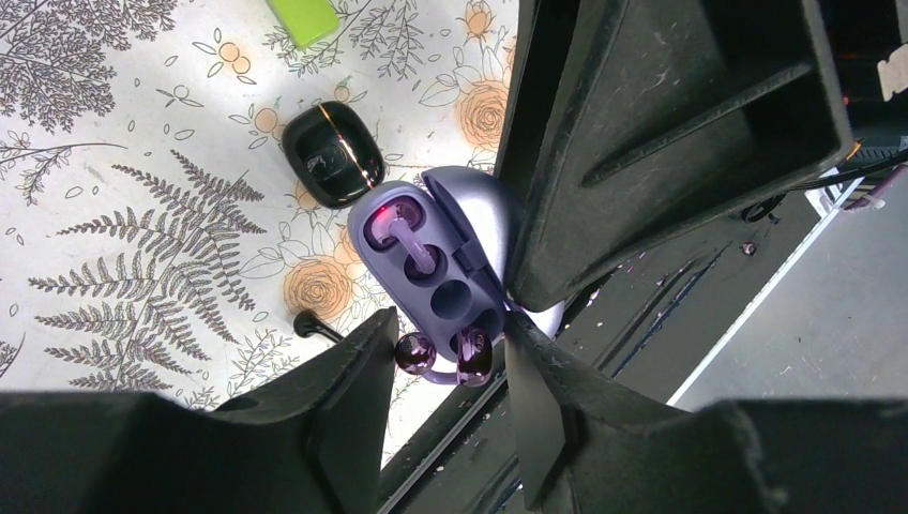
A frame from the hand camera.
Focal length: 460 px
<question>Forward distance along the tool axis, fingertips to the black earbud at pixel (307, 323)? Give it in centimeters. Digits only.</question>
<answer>5.9</answer>
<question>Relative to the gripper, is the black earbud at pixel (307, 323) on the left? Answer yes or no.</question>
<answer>yes</answer>
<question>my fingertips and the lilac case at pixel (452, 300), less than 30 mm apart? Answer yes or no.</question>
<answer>yes</answer>
